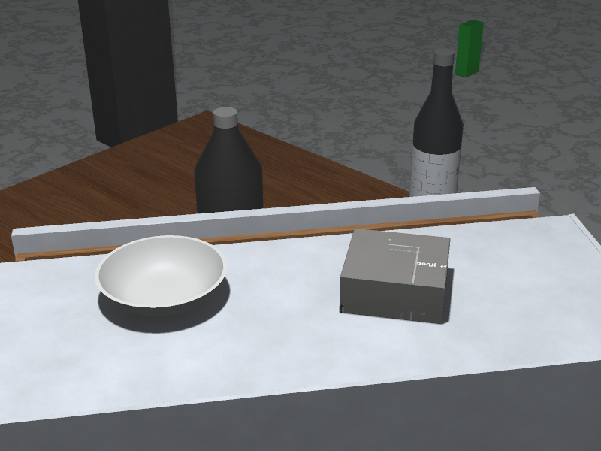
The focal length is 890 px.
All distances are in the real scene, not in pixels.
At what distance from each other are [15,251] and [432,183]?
2.483ft

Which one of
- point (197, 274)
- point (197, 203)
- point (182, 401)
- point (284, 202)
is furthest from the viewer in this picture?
point (284, 202)

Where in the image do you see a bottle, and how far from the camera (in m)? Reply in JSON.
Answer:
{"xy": [437, 134], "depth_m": 1.349}

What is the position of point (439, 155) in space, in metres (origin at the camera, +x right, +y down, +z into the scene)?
(0.213, -0.108, 1.366)

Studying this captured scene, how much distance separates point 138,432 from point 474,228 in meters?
0.350

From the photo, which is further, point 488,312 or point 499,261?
point 499,261

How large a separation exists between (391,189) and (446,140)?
247mm

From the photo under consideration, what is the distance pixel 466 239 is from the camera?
0.766 meters

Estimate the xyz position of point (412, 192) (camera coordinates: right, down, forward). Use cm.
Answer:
(17.9, -5.4, 142.8)

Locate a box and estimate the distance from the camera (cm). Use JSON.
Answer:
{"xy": [395, 276], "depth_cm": 65.7}

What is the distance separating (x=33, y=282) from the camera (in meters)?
0.713

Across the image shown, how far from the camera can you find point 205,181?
1117 mm

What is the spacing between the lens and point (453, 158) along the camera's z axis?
4.517ft

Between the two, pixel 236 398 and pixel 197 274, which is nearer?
pixel 236 398

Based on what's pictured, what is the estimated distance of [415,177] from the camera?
1406 mm

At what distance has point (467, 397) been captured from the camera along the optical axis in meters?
0.623

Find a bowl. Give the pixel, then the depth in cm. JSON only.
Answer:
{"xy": [161, 274], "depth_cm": 71.4}

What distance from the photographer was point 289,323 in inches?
26.12

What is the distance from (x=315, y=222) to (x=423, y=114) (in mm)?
579

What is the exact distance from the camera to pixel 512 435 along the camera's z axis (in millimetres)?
650
